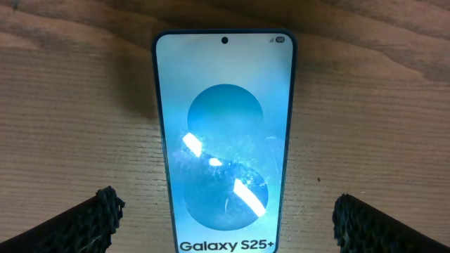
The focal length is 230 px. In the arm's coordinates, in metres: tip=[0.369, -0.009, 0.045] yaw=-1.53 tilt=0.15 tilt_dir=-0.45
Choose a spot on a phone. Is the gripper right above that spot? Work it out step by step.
Phone: at (223, 69)
Spot straight below the gripper: (219, 158)
Offset right in the image ≈ 0.001 m
Offset up in the image ≈ 0.053 m
Image right, in the arm's axes = (cos(yaw), sin(yaw)) = (cos(-1.53), sin(-1.53)) = (0.041, -0.999)
Image up, in the arm's axes = (-sin(yaw), cos(yaw)) = (0.999, 0.041)
Move = offset right × image right + offset up × image up = 0.001 × (0.041, -0.999) + 0.053 × (0.999, 0.041) = (0.053, 0.001) m
Goal = tip + move = (0.369, -0.009) + (0.053, 0.001) = (0.422, -0.008) m
Distance to move = √(0.053² + 0.001²) = 0.053 m
Lined up (within 0.02 m)? 0.053 ≥ 0.02, so no
